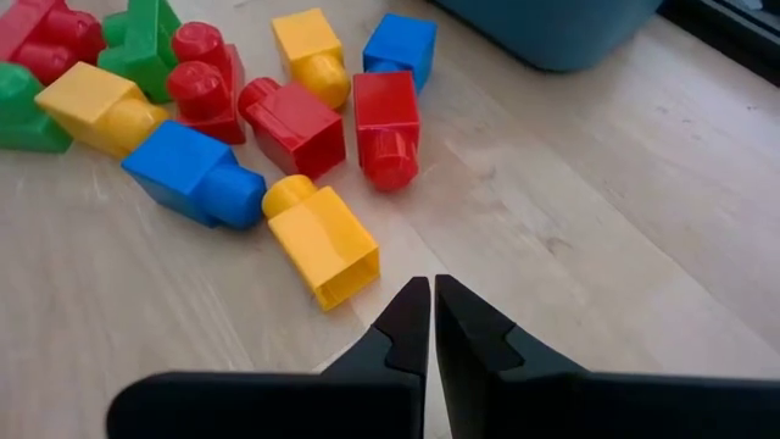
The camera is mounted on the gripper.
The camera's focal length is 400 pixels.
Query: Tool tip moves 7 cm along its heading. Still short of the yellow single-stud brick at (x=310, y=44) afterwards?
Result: yes
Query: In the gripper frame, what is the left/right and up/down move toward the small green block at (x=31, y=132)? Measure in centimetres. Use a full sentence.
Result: The gripper should go 19.9 cm to the left and 2.8 cm up.
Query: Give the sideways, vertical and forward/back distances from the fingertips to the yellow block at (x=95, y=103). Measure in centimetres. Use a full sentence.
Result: It's 15.9 cm to the left, 4.3 cm up and 10.7 cm forward.
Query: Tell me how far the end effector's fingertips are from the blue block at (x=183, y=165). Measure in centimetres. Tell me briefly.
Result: Distance is 13.2 cm.
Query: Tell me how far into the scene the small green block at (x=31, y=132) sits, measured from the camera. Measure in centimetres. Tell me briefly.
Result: It's roughly 20.3 cm from the lens.
